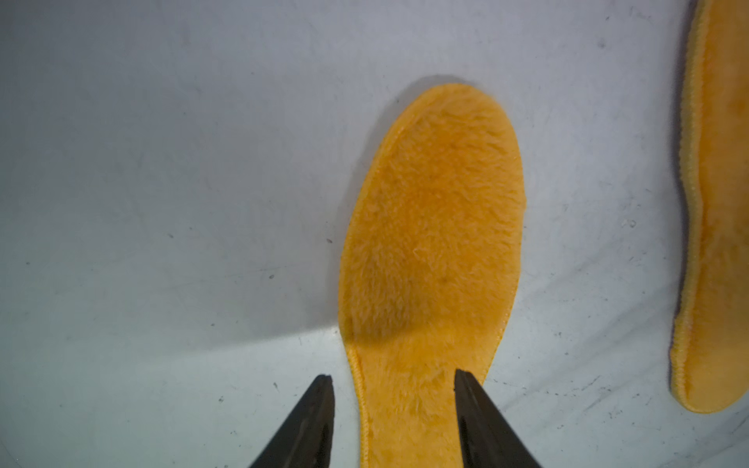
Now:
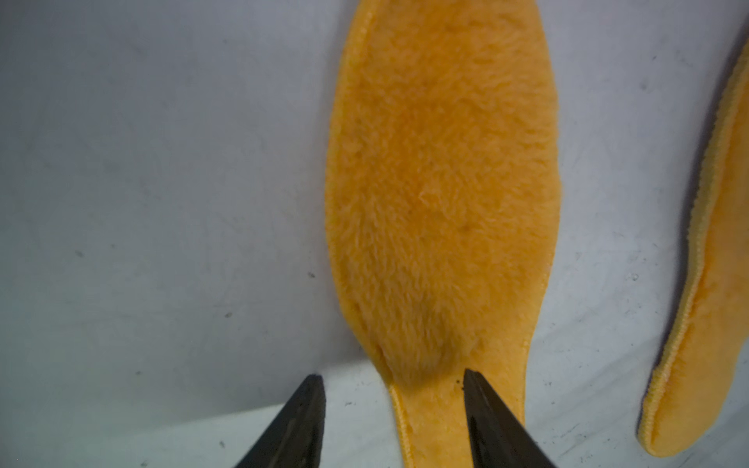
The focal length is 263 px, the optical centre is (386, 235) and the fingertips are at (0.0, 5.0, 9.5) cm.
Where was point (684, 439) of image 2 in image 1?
[725, 392]
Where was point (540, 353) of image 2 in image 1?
[542, 303]
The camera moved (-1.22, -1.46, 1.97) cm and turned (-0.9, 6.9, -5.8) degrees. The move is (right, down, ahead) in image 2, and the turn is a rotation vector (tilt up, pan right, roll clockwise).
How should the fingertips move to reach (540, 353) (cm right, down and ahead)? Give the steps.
In image 1: (542, 303)
Lens distortion: small
Without the rotation = (542, 303) rotated by (0.9, -6.9, 5.8) degrees = (495, 308)
Shift in x = 495 − 540 = -45 px
Pixels from centre = 495 − 386 = 109 px
Depth = (focal length × move right − pixels from centre × move ahead) ÷ shift = (263 × (-1.22) − 109 × 1.97) ÷ (-45) = (-320.86 − 214.73) ÷ (-45) = -535.59 ÷ (-45) = 11.9 cm
Right of the camera ≈ 6.9 cm
Down from the camera ≈ 5.0 cm
Offset = (right, down, depth) − fingertips = (6.9, 5.0, 11.9) − (0.0, 5.0, 9.5) = (6.9, 0.0, 2.4) cm
Between the fingers? no
